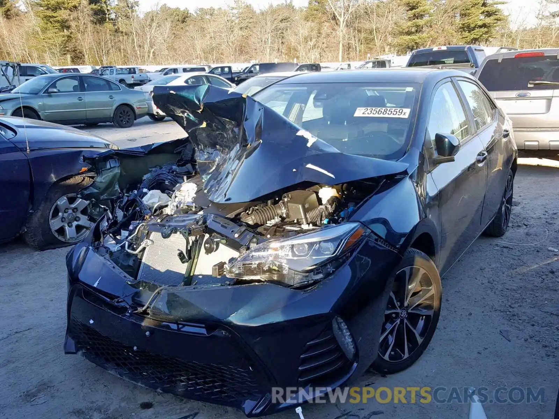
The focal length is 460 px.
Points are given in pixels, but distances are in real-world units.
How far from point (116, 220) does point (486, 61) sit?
7987 millimetres

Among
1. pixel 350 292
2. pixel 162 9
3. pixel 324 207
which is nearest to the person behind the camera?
pixel 350 292

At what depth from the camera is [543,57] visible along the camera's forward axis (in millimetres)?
8234

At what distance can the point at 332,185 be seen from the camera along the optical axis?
2.52 m

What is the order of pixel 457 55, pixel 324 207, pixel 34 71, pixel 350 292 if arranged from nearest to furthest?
pixel 350 292 < pixel 324 207 < pixel 457 55 < pixel 34 71

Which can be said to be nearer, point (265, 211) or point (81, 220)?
point (265, 211)

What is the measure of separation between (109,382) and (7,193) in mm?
2611

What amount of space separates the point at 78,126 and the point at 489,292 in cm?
1473

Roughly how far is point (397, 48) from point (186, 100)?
46231 millimetres

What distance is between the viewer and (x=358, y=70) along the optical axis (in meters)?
4.03

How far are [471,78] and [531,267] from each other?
1929 mm

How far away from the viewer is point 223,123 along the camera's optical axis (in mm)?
3088

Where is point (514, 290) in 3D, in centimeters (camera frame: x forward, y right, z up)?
(398, 202, -70)

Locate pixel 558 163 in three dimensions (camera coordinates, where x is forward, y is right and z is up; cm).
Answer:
(873, 527, 87)

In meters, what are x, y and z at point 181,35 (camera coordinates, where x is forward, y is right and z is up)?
(51.62, -10.88, 19.41)

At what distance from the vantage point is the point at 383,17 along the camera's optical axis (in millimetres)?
47281

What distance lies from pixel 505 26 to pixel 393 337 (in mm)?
47816

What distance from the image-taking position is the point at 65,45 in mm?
43156

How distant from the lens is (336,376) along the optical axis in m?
2.24

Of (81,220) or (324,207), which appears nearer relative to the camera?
(324,207)

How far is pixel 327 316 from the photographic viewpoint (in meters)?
2.14

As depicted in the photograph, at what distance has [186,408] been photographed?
8.54 feet

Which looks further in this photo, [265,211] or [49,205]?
[49,205]
